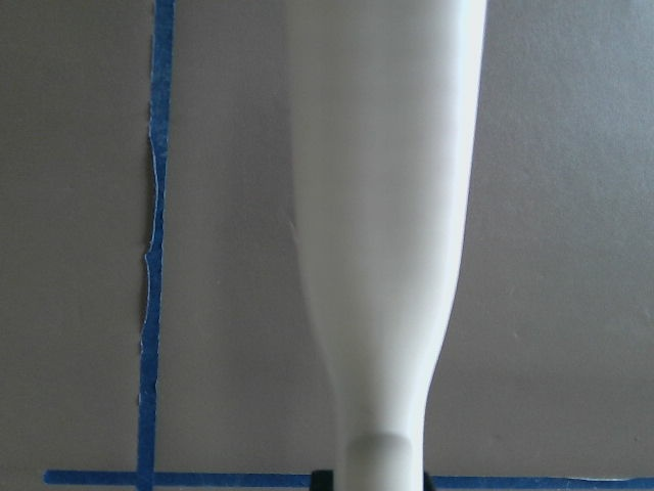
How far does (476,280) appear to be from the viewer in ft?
0.954

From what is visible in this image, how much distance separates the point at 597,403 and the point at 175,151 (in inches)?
12.45

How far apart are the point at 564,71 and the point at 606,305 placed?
0.493 feet

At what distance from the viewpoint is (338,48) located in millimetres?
137

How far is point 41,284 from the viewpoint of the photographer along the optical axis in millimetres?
260

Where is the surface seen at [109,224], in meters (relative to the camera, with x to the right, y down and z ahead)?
(-0.119, -0.011, 0.258)

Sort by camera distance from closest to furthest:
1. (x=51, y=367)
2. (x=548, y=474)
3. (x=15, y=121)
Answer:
(x=15, y=121) → (x=51, y=367) → (x=548, y=474)

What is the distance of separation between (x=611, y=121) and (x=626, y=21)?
0.055 meters

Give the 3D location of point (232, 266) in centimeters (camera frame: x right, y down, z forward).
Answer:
(-5.5, 1.3, 27.1)

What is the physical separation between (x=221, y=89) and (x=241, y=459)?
0.732 ft

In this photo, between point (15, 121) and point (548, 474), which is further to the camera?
point (548, 474)

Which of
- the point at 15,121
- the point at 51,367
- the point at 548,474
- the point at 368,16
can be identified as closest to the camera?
the point at 368,16

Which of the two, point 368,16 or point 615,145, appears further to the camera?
point 615,145

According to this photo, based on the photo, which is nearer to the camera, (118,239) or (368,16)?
(368,16)

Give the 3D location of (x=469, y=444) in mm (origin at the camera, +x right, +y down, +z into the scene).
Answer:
(94, 134, 316)

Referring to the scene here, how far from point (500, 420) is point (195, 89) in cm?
27.9

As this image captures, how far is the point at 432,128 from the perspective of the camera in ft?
0.458

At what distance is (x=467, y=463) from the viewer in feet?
1.047

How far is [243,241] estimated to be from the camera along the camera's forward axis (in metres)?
0.268

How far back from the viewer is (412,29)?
5.38 inches

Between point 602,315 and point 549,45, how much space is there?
0.172 m

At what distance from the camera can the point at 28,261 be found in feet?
0.843

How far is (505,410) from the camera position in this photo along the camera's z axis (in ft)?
1.028
